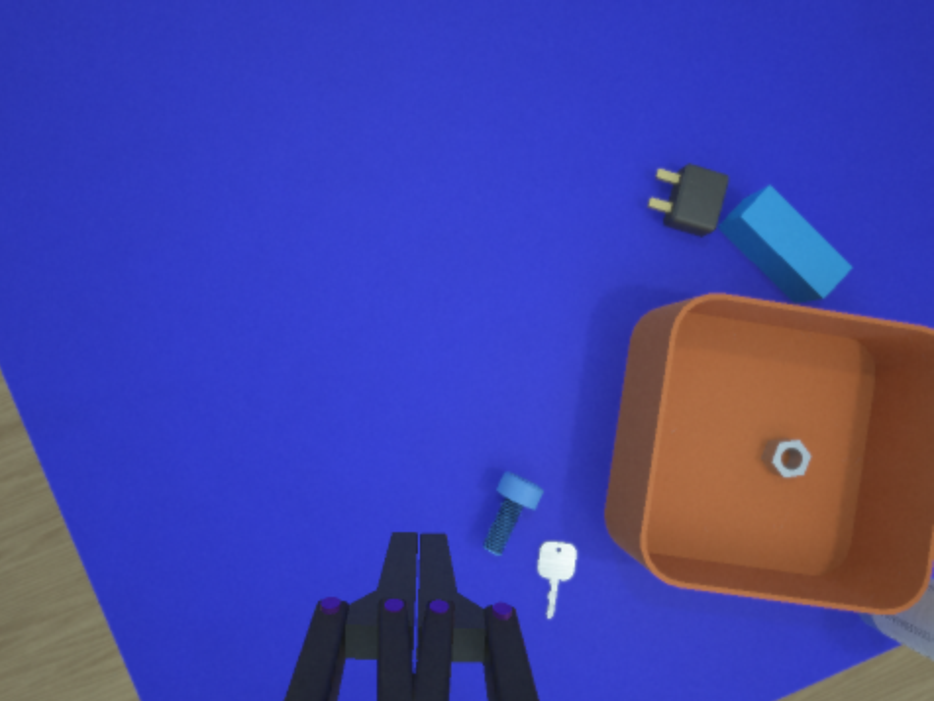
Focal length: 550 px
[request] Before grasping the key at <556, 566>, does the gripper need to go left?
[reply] no
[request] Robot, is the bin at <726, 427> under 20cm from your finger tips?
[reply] no
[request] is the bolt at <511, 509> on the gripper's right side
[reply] yes
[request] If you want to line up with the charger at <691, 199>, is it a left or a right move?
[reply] right
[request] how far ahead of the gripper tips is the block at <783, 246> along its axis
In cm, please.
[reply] 24.5cm
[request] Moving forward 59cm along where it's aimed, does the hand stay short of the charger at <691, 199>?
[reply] no
